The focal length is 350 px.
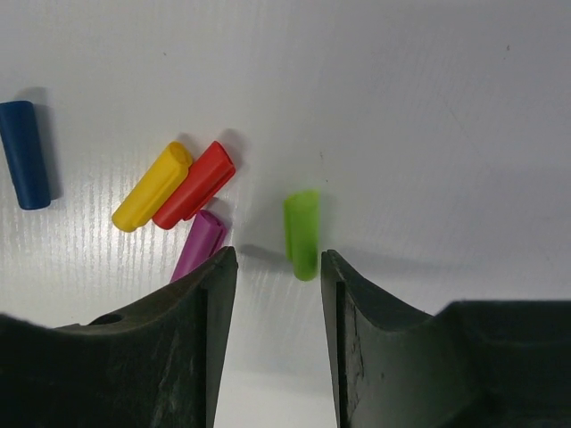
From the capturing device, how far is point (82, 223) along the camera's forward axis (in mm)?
151

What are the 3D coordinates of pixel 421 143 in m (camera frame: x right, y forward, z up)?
(0.052, 0.142, 0.028)

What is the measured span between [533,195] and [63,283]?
0.21m

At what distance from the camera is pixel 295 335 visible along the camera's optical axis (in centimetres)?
17.5

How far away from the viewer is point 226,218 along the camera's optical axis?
0.497ft

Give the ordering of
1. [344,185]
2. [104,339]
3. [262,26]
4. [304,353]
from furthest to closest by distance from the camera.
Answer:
[304,353] > [344,185] > [262,26] > [104,339]

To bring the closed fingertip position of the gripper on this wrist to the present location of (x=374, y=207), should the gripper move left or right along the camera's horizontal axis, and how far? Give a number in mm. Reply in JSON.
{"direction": "right", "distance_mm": 38}

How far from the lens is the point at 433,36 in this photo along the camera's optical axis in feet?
0.42

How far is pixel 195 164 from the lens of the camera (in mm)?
136

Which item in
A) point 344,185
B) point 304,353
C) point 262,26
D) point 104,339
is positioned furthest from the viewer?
point 304,353

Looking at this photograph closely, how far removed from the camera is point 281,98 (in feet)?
0.44

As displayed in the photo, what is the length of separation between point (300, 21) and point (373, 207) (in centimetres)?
7.8

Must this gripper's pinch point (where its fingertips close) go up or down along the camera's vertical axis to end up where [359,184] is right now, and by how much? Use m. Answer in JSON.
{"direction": "up", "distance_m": 0.028}

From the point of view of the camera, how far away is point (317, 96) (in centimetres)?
13.5

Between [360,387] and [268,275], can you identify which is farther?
[268,275]

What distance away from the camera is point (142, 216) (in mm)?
141

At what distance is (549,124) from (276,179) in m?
0.11

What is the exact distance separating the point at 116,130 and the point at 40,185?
38 mm

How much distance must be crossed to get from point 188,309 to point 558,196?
0.522 ft

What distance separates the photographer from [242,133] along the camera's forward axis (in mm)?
139

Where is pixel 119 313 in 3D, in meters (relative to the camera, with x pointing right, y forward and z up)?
(-0.039, 0.079, -0.023)

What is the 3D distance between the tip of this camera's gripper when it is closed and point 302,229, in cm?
1.2

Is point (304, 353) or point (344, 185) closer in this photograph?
point (344, 185)

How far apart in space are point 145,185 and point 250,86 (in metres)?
0.06

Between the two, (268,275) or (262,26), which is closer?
(262,26)

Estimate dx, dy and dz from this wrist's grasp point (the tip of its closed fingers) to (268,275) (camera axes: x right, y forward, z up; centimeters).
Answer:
(-0.8, 1.2, -1.3)

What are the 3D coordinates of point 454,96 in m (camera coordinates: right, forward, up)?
(0.063, 0.136, 0.045)
